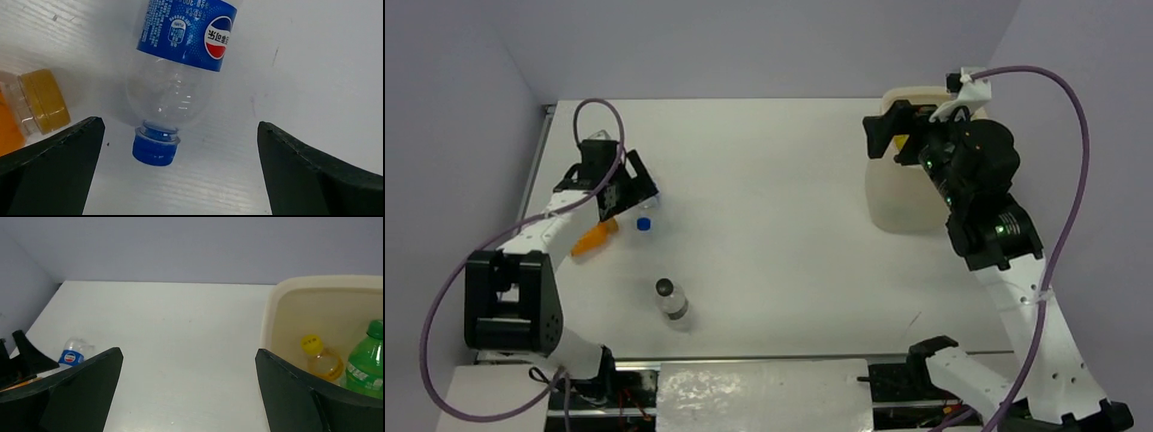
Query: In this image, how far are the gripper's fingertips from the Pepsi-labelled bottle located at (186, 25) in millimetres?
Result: 57 millimeters.
